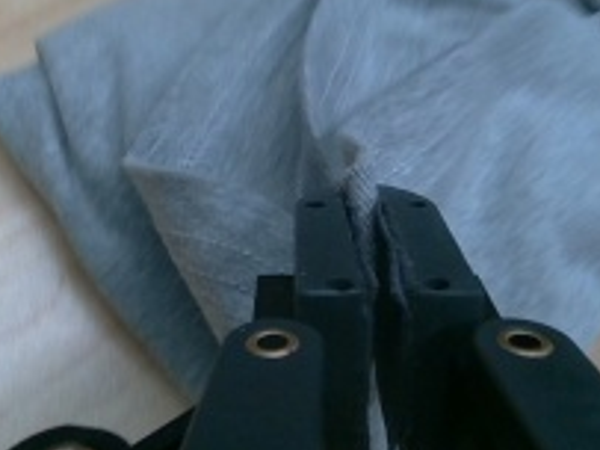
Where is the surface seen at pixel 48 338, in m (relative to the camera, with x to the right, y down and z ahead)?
(-0.060, 0.027, 0.153)

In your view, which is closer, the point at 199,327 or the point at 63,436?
the point at 63,436

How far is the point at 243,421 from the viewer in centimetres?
6.0

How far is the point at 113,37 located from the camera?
0.626 feet

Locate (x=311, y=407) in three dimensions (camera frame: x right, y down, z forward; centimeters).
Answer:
(0.1, 1.7, 6.2)

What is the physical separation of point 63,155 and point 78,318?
0.044 meters

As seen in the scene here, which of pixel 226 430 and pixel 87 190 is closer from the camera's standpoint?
pixel 226 430

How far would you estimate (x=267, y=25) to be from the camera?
19.7 centimetres

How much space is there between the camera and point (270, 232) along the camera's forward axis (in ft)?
0.456

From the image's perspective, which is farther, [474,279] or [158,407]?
[158,407]

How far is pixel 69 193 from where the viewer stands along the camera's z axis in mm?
166

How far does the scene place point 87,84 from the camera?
18.0 cm

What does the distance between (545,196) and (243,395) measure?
0.404 ft

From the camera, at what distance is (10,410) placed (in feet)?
0.467

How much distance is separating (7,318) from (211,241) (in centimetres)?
5.6

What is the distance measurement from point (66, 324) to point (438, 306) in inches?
4.26

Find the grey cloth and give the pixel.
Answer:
(495, 102)

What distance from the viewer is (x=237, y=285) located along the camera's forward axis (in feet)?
0.436
